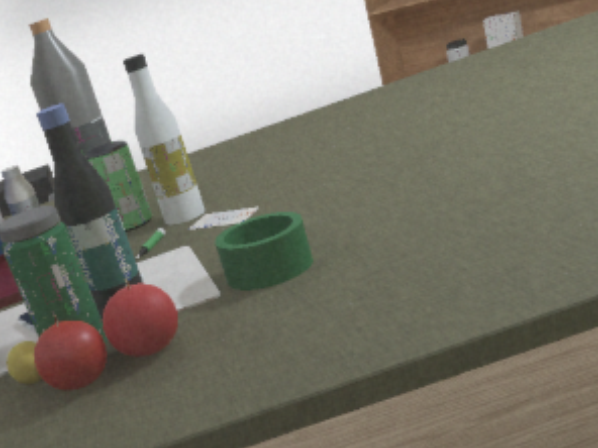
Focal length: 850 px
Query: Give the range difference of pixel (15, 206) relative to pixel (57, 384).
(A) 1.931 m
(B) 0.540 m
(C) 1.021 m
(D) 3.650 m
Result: (B)
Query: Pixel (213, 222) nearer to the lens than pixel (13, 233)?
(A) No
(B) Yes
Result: (A)
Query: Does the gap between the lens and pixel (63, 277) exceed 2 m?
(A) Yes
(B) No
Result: (B)
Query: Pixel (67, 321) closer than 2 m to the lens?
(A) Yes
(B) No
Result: (A)
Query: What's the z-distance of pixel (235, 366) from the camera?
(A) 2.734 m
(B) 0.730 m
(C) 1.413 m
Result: (B)
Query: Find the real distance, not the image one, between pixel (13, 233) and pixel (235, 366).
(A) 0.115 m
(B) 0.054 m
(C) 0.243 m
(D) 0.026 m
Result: (C)
